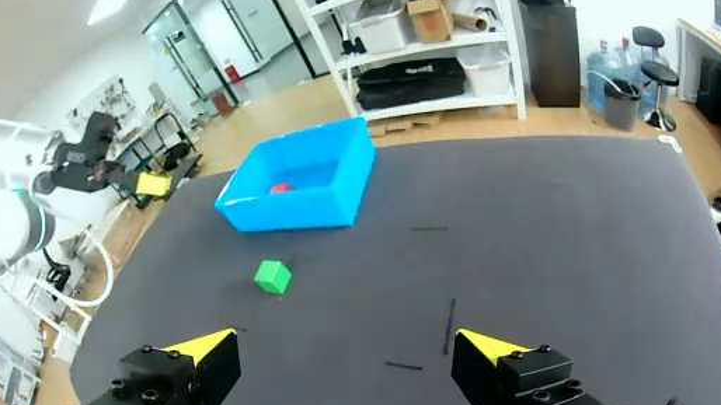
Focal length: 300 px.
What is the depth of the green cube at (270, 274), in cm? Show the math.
Actual size ≈ 4.7 cm
Edges: (256, 268), (289, 284)
Size in the image = √((289 − 256)² + (284 − 268)²) = 37 px
Distance from the camera = focal length × actual size / size in the image = 300 × 4.7 / 37 = 38.1 cm
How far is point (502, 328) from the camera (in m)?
0.24
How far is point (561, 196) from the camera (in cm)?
29.5
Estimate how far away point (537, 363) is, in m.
0.07
